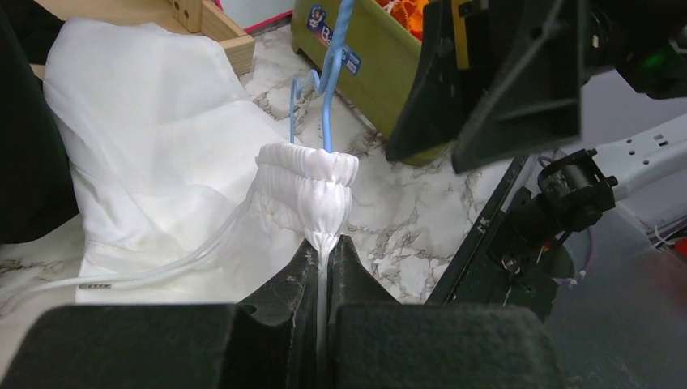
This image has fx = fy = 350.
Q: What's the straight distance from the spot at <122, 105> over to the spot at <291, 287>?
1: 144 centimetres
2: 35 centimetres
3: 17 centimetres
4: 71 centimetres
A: 2
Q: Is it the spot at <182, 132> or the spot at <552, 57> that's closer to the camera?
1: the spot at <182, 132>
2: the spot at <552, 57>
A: 2
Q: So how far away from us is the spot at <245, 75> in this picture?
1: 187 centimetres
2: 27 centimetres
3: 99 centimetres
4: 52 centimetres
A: 4
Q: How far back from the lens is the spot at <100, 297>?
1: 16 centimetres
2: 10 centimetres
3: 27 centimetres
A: 3
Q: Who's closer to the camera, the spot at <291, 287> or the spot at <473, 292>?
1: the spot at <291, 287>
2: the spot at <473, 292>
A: 1
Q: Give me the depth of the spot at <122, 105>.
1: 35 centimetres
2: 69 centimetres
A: 1
